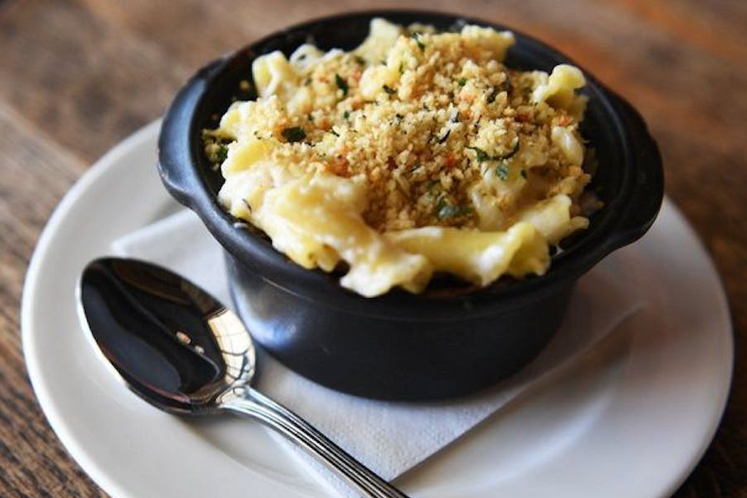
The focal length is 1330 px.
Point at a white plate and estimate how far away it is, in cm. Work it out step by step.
Location: (471, 483)
Endpoints: (31, 379), (713, 429)
Apparent size = √((713 − 31)² + (429 − 379)²) = 684 px
Physical size ≈ 19.3 cm
Depth = focal length × physical size / apparent size = 1330 × 19.3 / 684 = 37.5 cm
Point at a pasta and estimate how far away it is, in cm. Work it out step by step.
Location: (407, 158)
Endpoints: (208, 152), (581, 164)
Apparent size = √((581 − 208)² + (164 − 152)²) = 373 px
Physical size ≈ 10.2 cm
Depth = focal length × physical size / apparent size = 1330 × 10.2 / 373 = 36.4 cm
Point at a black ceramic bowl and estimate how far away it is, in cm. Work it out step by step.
Location: (405, 319)
Endpoints: (171, 193), (638, 236)
Apparent size = √((638 − 171)² + (236 − 193)²) = 469 px
Physical size ≈ 13.2 cm
Depth = focal length × physical size / apparent size = 1330 × 13.2 / 469 = 37.4 cm
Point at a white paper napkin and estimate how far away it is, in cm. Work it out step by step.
Location: (381, 421)
Endpoints: (116, 254), (559, 373)
Apparent size = √((559 − 116)² + (373 − 254)²) = 459 px
Physical size ≈ 13.5 cm
Depth = focal length × physical size / apparent size = 1330 × 13.5 / 459 = 39.1 cm
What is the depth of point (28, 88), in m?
0.500
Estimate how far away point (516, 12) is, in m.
0.550
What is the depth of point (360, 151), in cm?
36.2
